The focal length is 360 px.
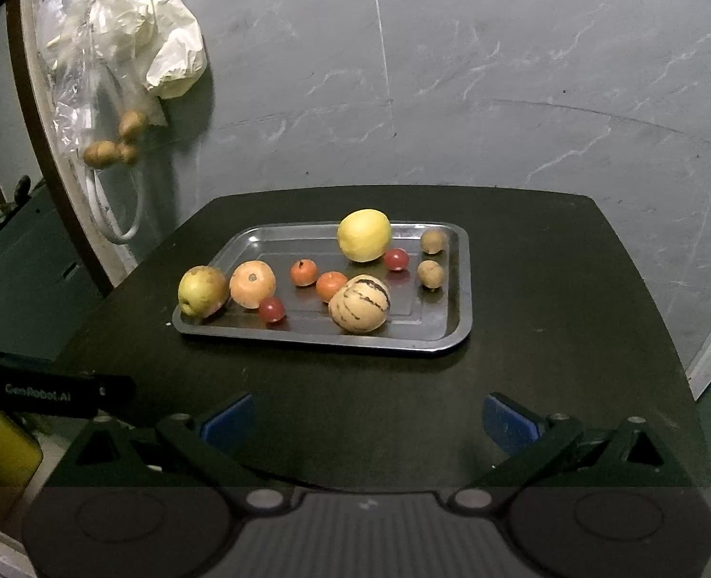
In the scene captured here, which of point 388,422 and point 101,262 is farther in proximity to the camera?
point 101,262

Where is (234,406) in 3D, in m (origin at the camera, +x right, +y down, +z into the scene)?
(-0.041, 0.039, 0.110)

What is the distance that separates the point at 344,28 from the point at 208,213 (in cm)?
40.6

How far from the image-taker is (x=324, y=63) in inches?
18.80

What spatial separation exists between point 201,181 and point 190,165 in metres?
0.04

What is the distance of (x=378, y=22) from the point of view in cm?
41.8

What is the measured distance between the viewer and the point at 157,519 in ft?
0.14

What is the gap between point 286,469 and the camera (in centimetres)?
24.5

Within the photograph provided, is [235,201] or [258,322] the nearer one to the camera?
[258,322]

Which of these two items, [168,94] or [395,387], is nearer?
[395,387]

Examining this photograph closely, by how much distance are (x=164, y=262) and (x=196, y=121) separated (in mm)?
282

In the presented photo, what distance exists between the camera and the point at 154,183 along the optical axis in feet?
2.24

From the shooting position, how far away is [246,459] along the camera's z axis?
10.07 inches

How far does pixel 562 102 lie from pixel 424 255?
343 millimetres

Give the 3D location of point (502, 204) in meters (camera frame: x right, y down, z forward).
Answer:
(0.219, -0.129, 0.492)

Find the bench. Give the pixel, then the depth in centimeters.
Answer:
(558, 361), 28.0 centimeters

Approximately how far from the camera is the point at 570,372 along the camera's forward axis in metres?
0.27

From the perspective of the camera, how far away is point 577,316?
315 mm

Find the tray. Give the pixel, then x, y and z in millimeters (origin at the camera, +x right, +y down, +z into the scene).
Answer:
(454,323), at (94, 32, 328)
